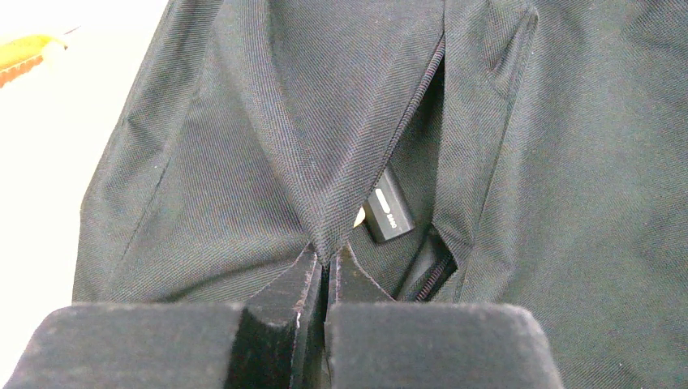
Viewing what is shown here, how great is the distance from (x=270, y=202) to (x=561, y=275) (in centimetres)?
17.0

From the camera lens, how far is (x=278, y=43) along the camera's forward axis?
0.18 meters

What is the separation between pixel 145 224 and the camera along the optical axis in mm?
208

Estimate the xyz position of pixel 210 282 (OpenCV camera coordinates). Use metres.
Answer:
(-0.077, 0.047, 0.195)

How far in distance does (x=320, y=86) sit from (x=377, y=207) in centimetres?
6.9

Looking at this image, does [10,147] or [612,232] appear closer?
[612,232]

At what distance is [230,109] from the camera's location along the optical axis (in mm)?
211

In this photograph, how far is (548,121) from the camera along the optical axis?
7.69 inches

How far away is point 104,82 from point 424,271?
34.3 centimetres

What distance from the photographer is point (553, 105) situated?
7.74 inches

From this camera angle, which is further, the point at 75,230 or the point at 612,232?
the point at 75,230

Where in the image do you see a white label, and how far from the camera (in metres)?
(387, 210), 0.191 metres

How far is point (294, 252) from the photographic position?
186 mm

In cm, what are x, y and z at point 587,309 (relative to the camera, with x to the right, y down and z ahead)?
(13.7, 6.4, 19.8)

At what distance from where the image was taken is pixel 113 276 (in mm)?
205

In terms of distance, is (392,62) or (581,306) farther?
(581,306)

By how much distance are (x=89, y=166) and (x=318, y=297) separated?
0.34 metres

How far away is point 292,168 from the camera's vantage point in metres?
0.14
